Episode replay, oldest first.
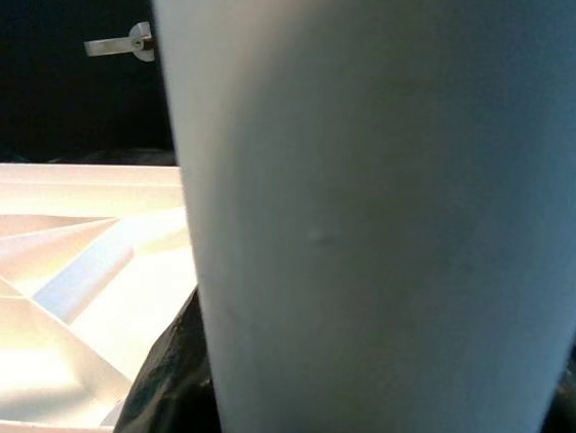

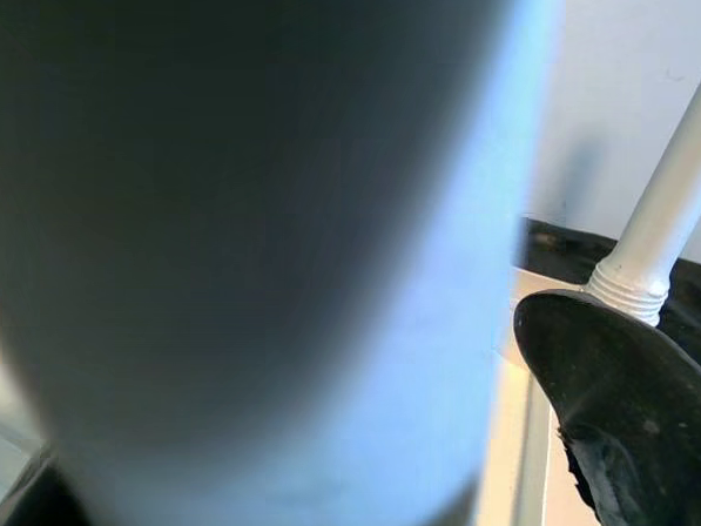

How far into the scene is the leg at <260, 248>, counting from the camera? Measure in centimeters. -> 6.9 cm
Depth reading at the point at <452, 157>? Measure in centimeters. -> 12.9 cm
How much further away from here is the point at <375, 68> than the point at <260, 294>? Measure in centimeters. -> 2.5 cm
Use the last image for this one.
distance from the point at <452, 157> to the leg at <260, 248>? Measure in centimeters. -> 7.7 cm
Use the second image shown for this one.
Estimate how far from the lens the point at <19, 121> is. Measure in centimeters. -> 6.9 cm
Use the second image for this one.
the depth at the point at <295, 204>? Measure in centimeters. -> 7.3 cm
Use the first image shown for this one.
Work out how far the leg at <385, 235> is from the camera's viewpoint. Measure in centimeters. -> 4.8 cm
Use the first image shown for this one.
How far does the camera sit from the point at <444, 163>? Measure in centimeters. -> 4.5 cm
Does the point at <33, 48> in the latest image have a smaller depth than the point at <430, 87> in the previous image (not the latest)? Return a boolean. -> false
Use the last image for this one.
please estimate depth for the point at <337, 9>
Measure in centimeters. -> 8.1 cm
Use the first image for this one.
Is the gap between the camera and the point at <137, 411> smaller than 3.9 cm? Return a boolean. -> false
